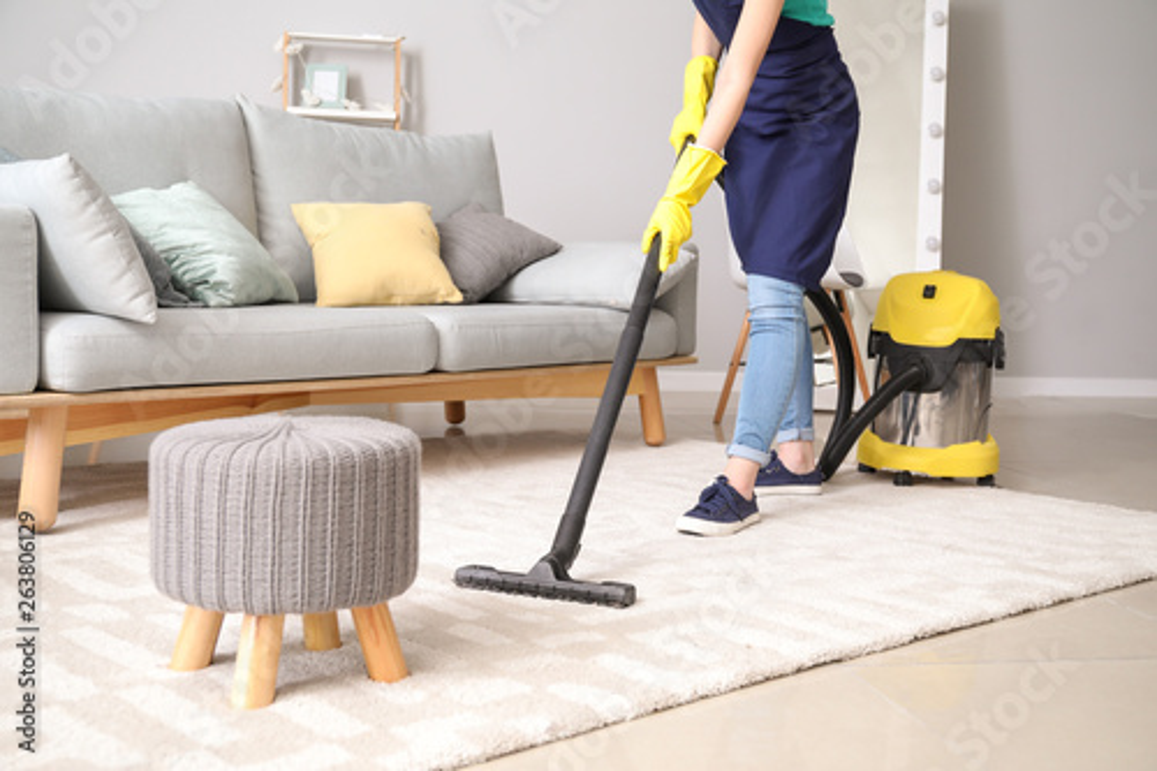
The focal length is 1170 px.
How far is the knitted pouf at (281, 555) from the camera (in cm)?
124.7
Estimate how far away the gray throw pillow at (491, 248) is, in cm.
319.9
